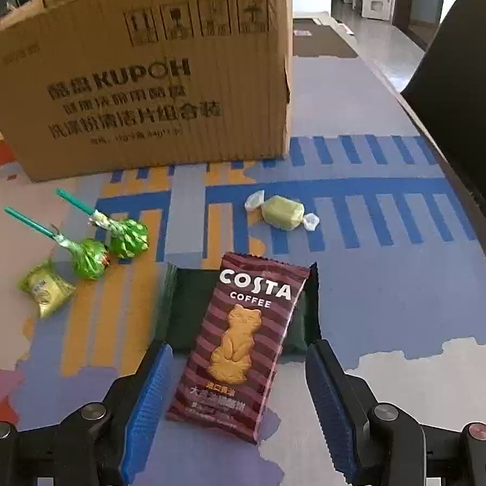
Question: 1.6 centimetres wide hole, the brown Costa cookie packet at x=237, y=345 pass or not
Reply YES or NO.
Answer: NO

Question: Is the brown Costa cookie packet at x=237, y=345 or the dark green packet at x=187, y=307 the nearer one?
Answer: brown Costa cookie packet

